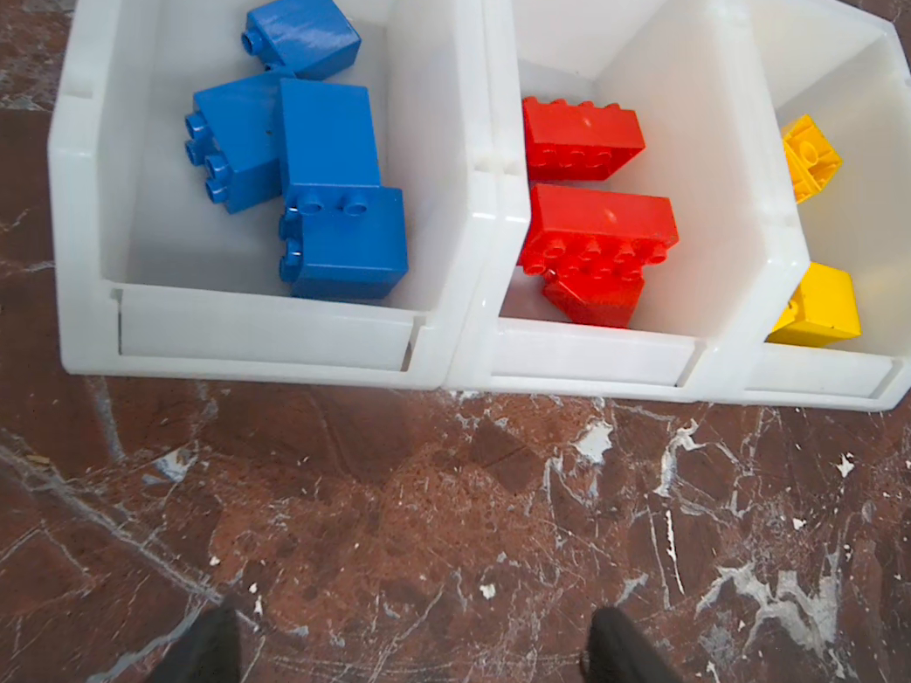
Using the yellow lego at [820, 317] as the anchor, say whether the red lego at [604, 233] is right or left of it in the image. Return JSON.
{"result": "left"}
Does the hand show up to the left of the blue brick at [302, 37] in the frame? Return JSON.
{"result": false}
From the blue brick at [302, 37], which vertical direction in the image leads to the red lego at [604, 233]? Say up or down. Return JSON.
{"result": "down"}
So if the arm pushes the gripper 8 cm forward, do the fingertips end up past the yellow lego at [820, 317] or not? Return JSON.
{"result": false}
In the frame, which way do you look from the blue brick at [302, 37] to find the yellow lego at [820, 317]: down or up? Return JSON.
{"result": "down"}
